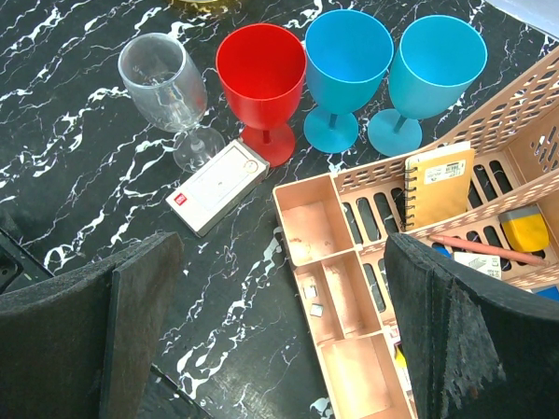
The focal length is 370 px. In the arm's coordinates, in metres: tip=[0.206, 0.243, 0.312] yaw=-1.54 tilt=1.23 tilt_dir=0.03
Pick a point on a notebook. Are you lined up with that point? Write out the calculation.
Notebook: pixel (439, 174)
Where the gripper would land if it went straight down: (289, 301)
Offset right in the image: about 0.166 m
Offset up in the image: about 0.128 m
Image right, in the arm's axes = (cos(yaw), sin(yaw)) = (cos(-1.54), sin(-1.54)) = (0.031, -1.000)
Image up, in the arm's axes = (-sin(yaw), cos(yaw)) = (1.000, 0.031)
Move = offset right * image right + offset up * image up = 0.166 * (0.031, -1.000) + 0.128 * (1.000, 0.031) = (0.133, -0.162) m
Target = tip + move = (0.206, 0.243) + (0.133, -0.162) = (0.339, 0.081) m
Length of the move = sqrt(0.133^2 + (-0.162)^2) = 0.210 m
Lined up (within 0.02 m)? 0.210 >= 0.02, so no
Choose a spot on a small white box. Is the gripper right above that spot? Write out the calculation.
Small white box: pixel (208, 195)
Where the gripper would land if it went straight down: (289, 301)
Offset right in the image: about -0.093 m
Offset up in the image: about 0.117 m
Image right, in the arm's axes = (cos(yaw), sin(yaw)) = (cos(-1.54), sin(-1.54)) = (0.031, -1.000)
Image up, in the arm's axes = (-sin(yaw), cos(yaw)) = (1.000, 0.031)
Move = offset right * image right + offset up * image up = -0.093 * (0.031, -1.000) + 0.117 * (1.000, 0.031) = (0.114, 0.097) m
Target = tip + move = (0.206, 0.243) + (0.114, 0.097) = (0.320, 0.340) m
Length of the move = sqrt(0.114^2 + 0.097^2) = 0.150 m
Lined up (within 0.02 m)? 0.150 >= 0.02, so no
